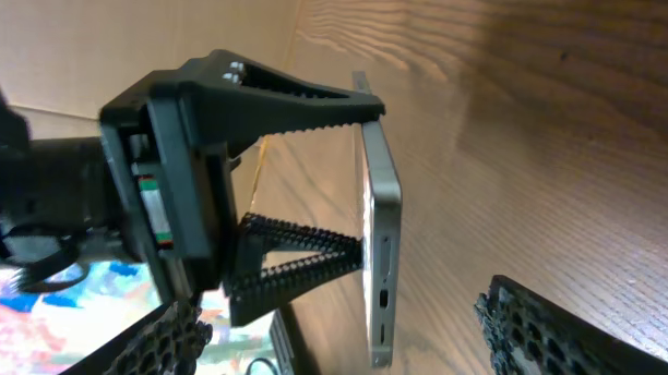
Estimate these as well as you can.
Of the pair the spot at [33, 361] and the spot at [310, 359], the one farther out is the spot at [33, 361].
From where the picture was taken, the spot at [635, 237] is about 6.7 inches away.
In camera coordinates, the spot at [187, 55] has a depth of 27.1 inches.
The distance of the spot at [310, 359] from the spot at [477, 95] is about 15.3 inches.
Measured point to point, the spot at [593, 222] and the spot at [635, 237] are 0.8 inches apart.
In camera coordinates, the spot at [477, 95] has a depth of 10.7 inches.
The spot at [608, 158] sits 7.3 inches from the camera.
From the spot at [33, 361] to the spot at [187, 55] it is 33.0 inches.
